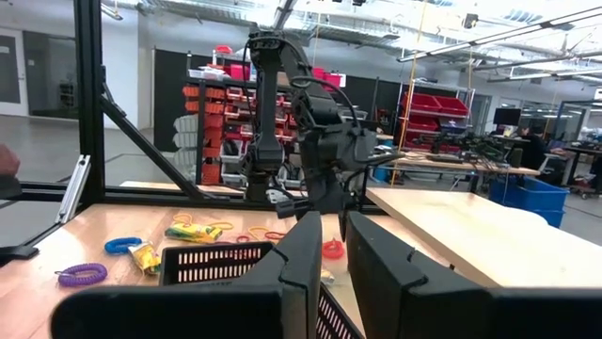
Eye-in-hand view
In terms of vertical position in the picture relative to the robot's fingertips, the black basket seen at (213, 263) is further down.
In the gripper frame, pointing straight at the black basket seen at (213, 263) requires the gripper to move down.
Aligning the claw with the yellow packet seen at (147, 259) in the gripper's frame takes 24 centimeters to the left and 22 centimeters down.
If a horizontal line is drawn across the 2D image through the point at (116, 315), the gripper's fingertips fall above it.
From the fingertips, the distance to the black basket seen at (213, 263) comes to 37 centimeters.
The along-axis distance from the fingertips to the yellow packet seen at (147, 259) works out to 27 centimeters.
